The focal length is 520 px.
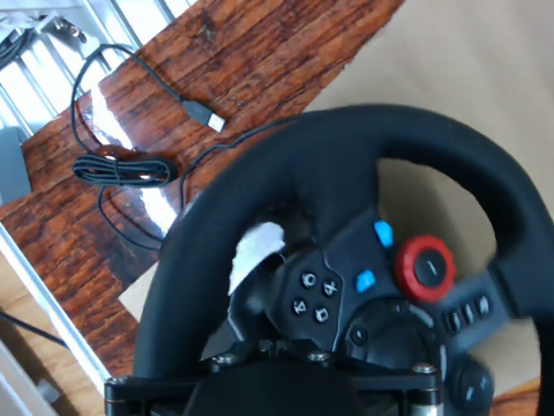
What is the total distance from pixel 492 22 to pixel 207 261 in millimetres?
260

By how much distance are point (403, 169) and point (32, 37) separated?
356 millimetres

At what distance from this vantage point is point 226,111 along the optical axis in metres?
0.447

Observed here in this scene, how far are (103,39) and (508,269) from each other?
0.376 m

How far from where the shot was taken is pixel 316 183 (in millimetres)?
262

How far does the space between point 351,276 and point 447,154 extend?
0.285ft

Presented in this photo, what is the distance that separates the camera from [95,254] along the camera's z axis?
0.557m

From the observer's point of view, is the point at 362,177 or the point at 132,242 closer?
the point at 362,177

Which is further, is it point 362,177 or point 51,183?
point 51,183

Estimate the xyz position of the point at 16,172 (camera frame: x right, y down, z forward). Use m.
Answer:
(-0.264, -0.036, 0.532)

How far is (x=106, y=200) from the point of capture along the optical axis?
0.525m

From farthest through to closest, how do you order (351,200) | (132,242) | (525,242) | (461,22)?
(132,242) > (461,22) > (525,242) > (351,200)

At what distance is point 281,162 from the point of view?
254 millimetres

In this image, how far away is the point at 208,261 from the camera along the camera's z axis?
0.776 feet

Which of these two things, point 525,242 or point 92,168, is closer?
point 525,242

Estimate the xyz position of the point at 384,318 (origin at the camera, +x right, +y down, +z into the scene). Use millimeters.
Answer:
(56, 57, 271)

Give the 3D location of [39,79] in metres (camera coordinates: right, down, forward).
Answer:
(-0.225, -0.122, 0.499)

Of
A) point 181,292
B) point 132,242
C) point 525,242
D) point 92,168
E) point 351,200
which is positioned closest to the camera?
point 181,292

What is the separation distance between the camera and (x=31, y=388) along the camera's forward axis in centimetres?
200.2

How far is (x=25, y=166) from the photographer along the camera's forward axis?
0.544m

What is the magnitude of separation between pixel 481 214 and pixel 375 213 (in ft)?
0.542

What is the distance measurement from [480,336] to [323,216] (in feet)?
0.379

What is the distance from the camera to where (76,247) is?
56.2 cm
